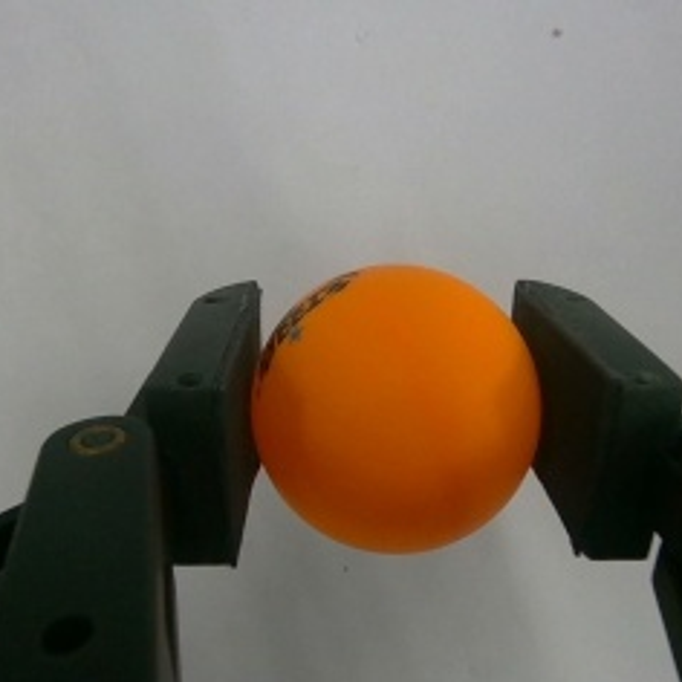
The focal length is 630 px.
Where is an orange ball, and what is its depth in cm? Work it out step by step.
Position in the image: (397, 385)
Endpoints: (395, 267), (395, 550)
Size in pixels = 550 - 267 = 283 px
Real size ≈ 4.3 cm
Distance from the camera = focal length * real size / size in pixels = 630 * 4.3 / 283 = 9.6 cm
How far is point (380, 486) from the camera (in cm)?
8.8
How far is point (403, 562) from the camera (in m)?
0.162
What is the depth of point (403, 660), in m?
0.161
